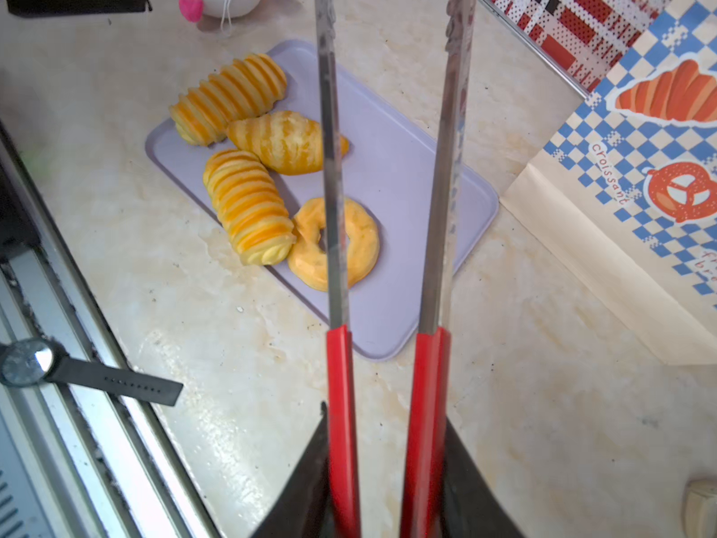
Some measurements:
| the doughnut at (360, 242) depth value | 0.329 metres |
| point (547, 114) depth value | 0.448 metres |
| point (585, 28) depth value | 0.465 metres |
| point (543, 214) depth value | 0.348 metres |
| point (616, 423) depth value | 0.314 metres |
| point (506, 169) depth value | 0.410 metres |
